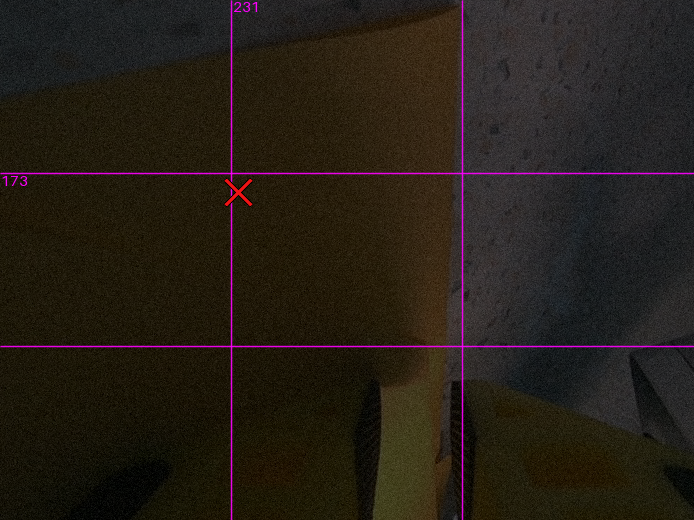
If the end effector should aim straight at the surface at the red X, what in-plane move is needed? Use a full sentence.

The lateral and vertical move bringing the gripper in line with the surface at the red X is 2.0 centimetres left and 4.7 centimetres up.

